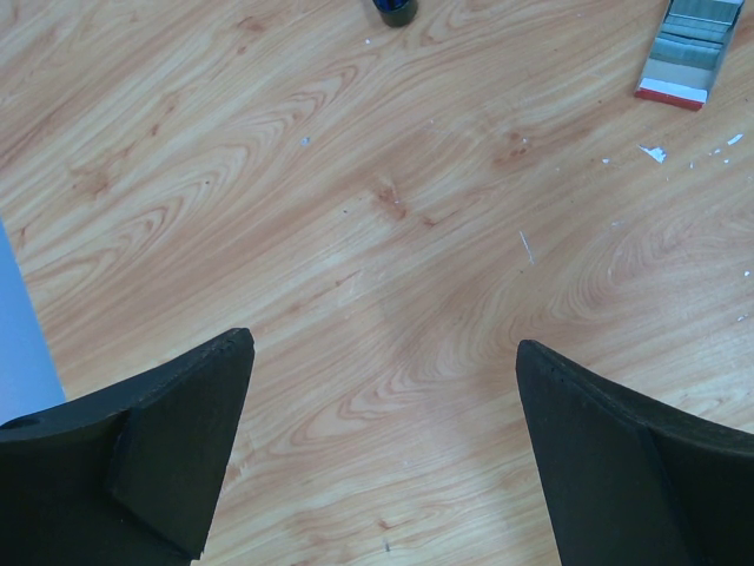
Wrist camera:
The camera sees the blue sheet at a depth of 400 mm.
